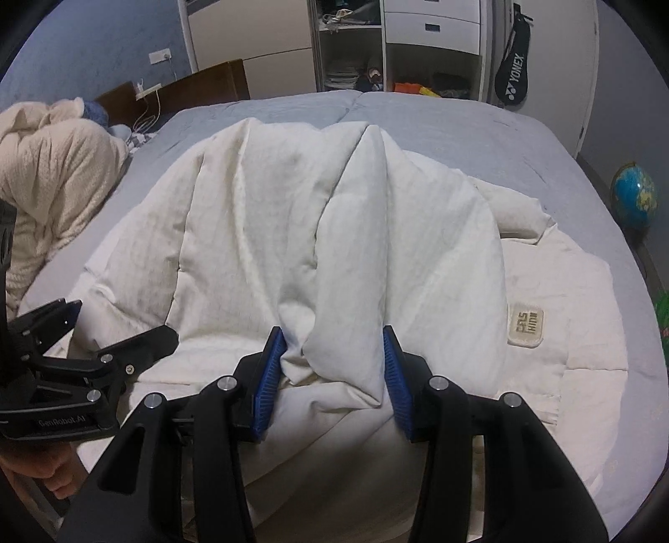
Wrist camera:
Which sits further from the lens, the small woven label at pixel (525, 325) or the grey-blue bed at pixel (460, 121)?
The farther one is the grey-blue bed.
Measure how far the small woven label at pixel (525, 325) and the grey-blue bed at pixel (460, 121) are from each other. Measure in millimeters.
562 millimeters
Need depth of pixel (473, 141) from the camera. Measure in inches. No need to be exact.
The depth is 16 inches.
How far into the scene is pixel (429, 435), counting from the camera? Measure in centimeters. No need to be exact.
Depth: 6 centimeters.
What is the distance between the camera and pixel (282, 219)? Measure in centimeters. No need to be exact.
Close to 14 centimeters.
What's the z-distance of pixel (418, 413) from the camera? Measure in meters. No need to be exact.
I'd say 0.07 meters.
